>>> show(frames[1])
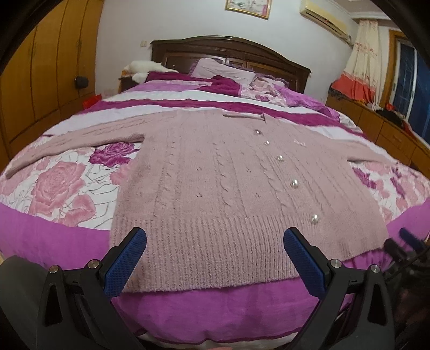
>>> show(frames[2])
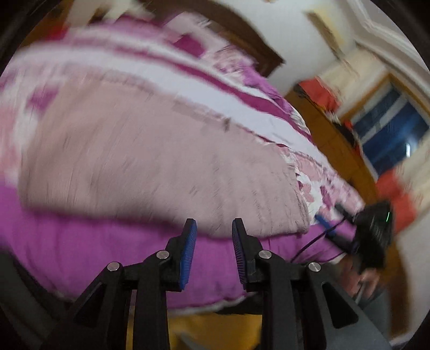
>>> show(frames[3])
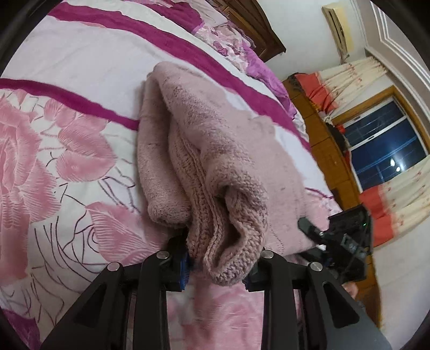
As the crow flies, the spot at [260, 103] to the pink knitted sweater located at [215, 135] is 0.482 meters.
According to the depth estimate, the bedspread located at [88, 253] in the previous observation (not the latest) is 0.111 meters from the camera.
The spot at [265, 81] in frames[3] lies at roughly 0.617 meters from the camera.
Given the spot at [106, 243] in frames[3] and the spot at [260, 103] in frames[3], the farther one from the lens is the spot at [260, 103] in frames[3].
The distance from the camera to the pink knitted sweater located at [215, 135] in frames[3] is 0.081 meters.
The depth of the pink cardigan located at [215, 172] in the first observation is 0.221 meters.
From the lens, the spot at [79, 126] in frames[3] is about 0.081 meters away.
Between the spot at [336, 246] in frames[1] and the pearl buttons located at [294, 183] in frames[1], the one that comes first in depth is the spot at [336, 246] in frames[1].
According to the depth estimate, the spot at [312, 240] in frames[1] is 0.153 meters from the camera.
